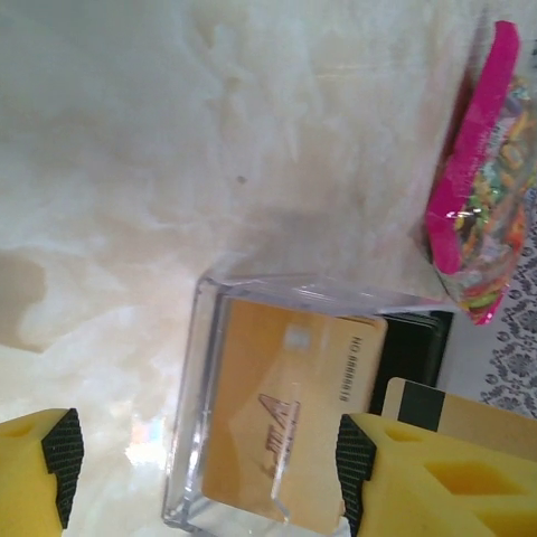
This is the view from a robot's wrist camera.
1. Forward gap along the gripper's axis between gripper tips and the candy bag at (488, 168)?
29.2 centimeters
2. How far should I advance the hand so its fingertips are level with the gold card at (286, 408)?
5.9 centimeters
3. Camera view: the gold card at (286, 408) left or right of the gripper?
right
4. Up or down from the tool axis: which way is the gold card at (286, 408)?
down
